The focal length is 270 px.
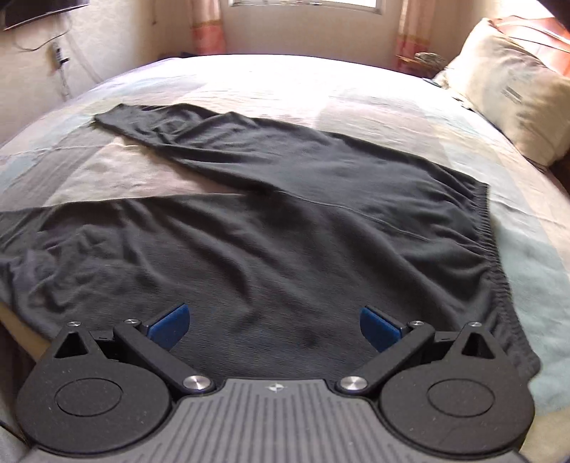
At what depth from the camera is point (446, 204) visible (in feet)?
0.861

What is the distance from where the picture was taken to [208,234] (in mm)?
231

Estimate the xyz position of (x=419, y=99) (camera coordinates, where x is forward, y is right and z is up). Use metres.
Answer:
(0.647, 0.444, 0.455)

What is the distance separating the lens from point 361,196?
0.264 meters

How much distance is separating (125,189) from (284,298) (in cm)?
24.5

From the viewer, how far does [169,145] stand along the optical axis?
340mm

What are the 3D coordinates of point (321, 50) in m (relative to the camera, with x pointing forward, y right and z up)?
(1.908, 0.412, 1.773)

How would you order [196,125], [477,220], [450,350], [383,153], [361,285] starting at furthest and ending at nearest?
1. [196,125]
2. [383,153]
3. [477,220]
4. [361,285]
5. [450,350]

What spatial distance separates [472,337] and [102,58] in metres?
2.475

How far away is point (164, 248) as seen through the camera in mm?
219

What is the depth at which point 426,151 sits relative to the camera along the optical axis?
37.7cm

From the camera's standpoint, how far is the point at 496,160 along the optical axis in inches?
15.60

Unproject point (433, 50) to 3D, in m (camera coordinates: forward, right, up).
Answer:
(1.544, 1.381, 1.714)

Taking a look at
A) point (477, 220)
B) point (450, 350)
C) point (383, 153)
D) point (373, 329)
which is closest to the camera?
point (450, 350)

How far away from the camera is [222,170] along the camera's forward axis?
29.1 cm

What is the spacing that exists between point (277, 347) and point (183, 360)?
63 millimetres

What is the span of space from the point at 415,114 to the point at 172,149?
0.532 meters

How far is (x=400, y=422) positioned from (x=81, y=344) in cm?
9.4

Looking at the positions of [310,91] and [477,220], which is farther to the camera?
[310,91]

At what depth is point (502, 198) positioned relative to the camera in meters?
0.301

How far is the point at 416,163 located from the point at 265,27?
2472 mm

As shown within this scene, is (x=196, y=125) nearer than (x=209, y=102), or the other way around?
(x=196, y=125)

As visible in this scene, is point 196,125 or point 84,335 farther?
point 196,125
